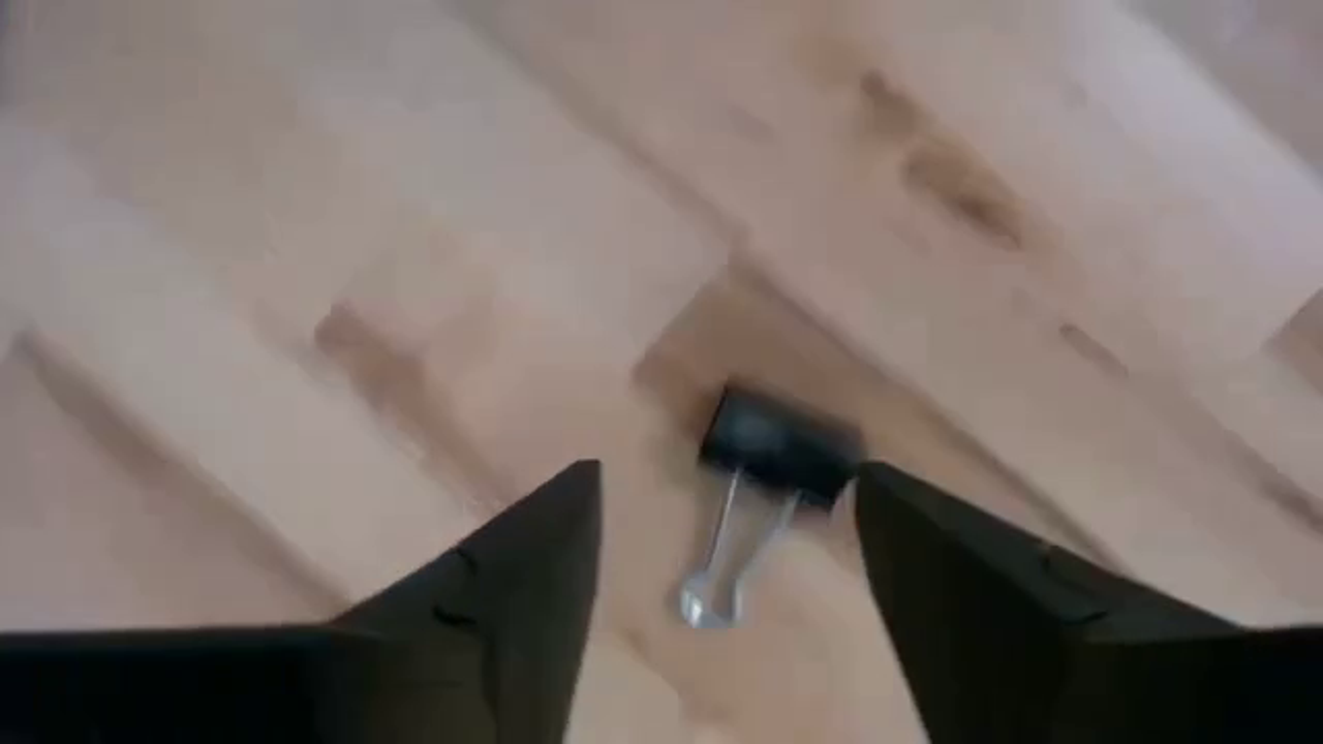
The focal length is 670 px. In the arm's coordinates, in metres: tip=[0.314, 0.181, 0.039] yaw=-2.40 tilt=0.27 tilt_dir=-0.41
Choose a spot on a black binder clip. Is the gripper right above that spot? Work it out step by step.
Black binder clip: pixel (776, 449)
Where the gripper would land: (740, 435)
Error right in the picture ≈ 0.007 m
Error up in the picture ≈ -0.003 m
Picture right, in the arm's axes = (cos(yaw), sin(yaw)) = (cos(-2.40), sin(-2.40)) = (-0.737, -0.675)
Picture up, in the arm's axes = (-sin(yaw), cos(yaw)) = (0.675, -0.737)
Move = error right × picture right + error up × picture up = 0.007 × (-0.737, -0.675) + (-0.003) × (0.675, -0.737) = (-0.007, -0.003) m
Target = tip + move = (0.314, 0.181) + (-0.007, -0.003) = (0.307, 0.178) m
Distance to move = √((-0.007)² + (-0.003)²) = 0.008 m
Lined up (within 0.02 m)? 0.008 < 0.02, so yes
